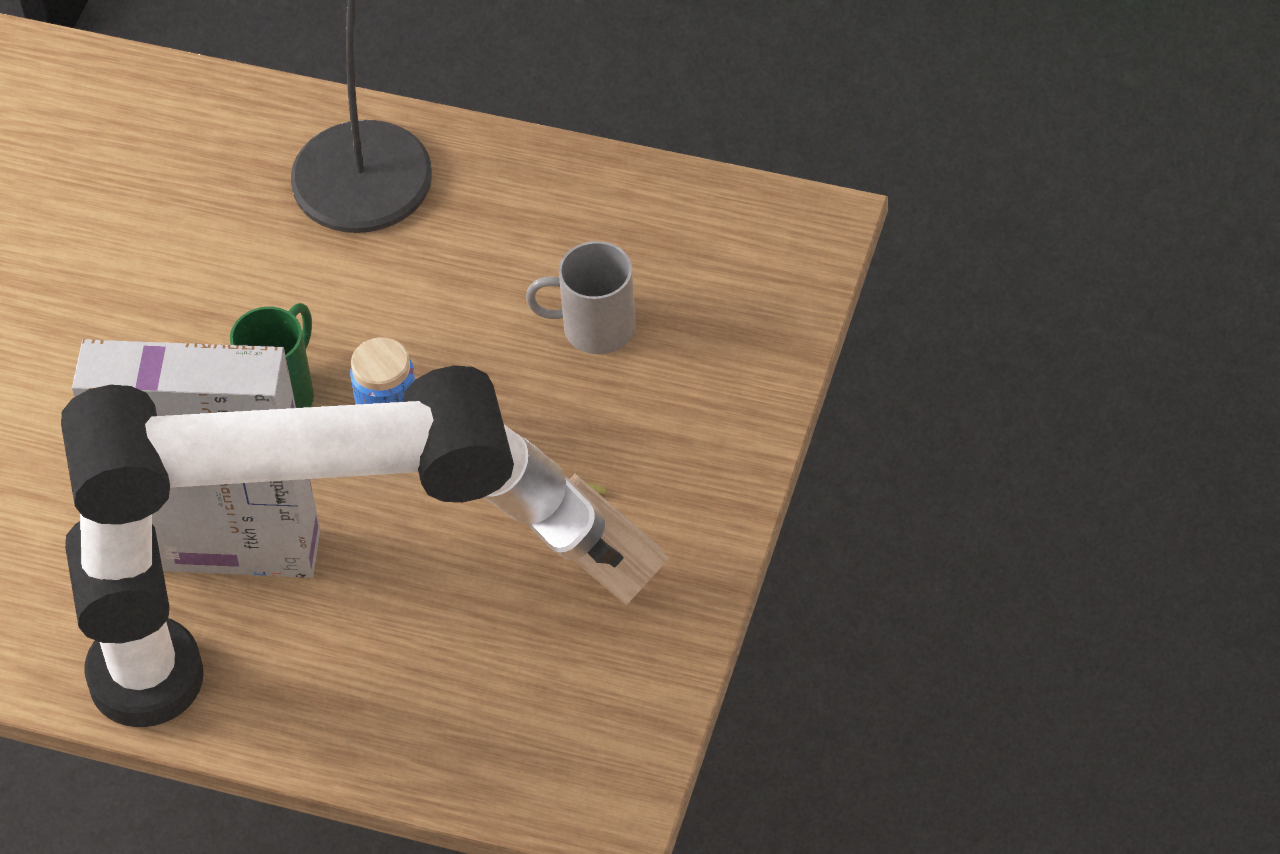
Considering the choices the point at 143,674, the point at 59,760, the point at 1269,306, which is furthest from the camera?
the point at 1269,306

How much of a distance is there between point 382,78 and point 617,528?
1.752m

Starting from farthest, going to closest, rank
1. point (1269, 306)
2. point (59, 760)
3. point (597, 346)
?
point (1269, 306) → point (59, 760) → point (597, 346)

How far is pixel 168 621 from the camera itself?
3518mm

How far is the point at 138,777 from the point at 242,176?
911 mm

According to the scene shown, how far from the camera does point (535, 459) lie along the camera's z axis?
3.344 metres

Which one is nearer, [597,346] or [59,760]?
[597,346]

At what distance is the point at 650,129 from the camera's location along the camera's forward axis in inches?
197.66

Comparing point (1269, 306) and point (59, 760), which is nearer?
point (59, 760)

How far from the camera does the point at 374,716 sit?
3.485m

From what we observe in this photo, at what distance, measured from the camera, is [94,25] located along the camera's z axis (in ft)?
16.994

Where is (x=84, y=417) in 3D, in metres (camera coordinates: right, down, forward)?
(-0.501, -0.009, 3.197)

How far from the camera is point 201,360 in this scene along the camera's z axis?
11.021ft

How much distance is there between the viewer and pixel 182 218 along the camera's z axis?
3866mm

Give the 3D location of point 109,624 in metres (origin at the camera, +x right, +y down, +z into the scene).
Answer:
(-0.501, 0.186, 3.347)

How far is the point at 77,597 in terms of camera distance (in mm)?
3334

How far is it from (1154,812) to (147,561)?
1533 millimetres

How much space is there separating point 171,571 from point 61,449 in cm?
20.2

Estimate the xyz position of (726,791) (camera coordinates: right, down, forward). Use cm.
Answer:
(10.7, 45.1, 438.6)

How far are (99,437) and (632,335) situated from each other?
74.9 cm

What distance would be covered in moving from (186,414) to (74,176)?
0.632 metres

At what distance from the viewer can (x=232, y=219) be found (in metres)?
3.863
